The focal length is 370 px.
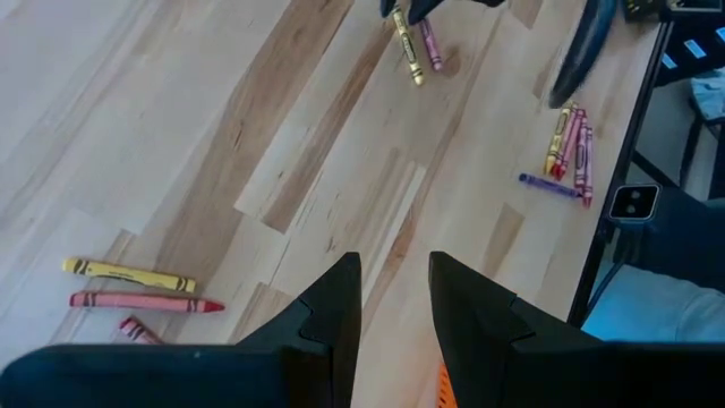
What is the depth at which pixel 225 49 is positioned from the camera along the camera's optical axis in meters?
0.281

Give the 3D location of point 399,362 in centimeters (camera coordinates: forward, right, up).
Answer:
(32.1, 3.0, -13.6)

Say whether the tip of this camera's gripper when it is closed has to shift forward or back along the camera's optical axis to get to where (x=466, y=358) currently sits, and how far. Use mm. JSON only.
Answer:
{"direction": "back", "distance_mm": 32}

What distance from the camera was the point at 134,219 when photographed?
25.2 centimetres

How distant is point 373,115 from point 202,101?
13.9cm

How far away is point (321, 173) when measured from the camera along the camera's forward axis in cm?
30.4

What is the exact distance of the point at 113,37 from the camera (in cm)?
25.3

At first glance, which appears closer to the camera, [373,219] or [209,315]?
[209,315]

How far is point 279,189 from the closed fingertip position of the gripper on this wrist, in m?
0.200

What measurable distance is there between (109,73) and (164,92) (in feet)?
0.117

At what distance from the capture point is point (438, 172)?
1.141ft

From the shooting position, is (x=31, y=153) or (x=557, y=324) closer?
(x=557, y=324)

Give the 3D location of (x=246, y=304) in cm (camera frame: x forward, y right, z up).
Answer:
(27.6, -8.9, -7.3)

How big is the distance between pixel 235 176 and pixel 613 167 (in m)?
0.434

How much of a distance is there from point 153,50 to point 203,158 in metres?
0.084

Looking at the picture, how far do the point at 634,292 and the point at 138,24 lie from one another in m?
0.528

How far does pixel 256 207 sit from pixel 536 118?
31.0cm

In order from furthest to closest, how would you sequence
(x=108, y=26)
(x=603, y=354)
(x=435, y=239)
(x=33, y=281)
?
1. (x=435, y=239)
2. (x=108, y=26)
3. (x=33, y=281)
4. (x=603, y=354)

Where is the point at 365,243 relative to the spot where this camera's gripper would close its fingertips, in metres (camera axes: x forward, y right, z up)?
(0.206, -0.010, -0.012)

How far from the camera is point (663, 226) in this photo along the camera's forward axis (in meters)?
0.385

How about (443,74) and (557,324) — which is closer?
(557,324)

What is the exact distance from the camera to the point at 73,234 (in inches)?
9.37

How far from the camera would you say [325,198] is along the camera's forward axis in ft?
0.999

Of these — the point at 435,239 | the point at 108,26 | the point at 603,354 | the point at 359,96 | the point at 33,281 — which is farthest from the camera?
the point at 435,239

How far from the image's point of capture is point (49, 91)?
0.238 meters

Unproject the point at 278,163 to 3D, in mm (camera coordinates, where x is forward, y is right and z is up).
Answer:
(292, -69, 34)

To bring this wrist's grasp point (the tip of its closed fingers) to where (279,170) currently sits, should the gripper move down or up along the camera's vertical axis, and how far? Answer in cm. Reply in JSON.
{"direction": "up", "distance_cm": 4.8}
